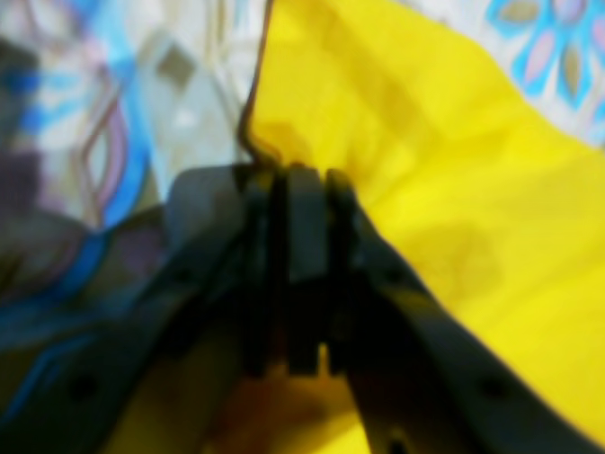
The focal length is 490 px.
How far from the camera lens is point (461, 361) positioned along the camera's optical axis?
6.8 centimetres

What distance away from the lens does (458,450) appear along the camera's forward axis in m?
0.060

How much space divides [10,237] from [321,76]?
0.075 meters

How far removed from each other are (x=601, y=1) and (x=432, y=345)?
0.152 meters

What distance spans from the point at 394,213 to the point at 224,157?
0.050 metres

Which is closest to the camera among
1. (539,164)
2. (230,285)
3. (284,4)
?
(230,285)

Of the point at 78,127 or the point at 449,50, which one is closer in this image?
the point at 78,127

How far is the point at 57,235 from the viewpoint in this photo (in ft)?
0.326

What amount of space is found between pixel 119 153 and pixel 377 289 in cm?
6.1

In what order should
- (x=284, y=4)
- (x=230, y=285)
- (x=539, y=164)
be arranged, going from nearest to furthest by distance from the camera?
(x=230, y=285) < (x=284, y=4) < (x=539, y=164)

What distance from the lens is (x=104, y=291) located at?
10.4cm

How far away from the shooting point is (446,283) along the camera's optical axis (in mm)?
144

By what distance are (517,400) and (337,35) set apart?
3.47 inches

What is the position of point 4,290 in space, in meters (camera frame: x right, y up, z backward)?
(-0.059, -0.013, -0.097)

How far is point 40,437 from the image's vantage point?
5.6 cm

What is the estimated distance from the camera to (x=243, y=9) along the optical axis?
0.361 ft

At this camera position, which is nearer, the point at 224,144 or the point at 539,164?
the point at 224,144

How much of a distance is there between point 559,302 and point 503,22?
0.094 metres

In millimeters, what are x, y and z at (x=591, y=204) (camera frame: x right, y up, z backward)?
(96, 7, -163)

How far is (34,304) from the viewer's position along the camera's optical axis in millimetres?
99

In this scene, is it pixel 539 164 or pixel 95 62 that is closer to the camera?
pixel 95 62

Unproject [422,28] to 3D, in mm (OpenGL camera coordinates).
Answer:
(31, 52, -128)

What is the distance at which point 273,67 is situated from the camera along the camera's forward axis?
0.112 metres
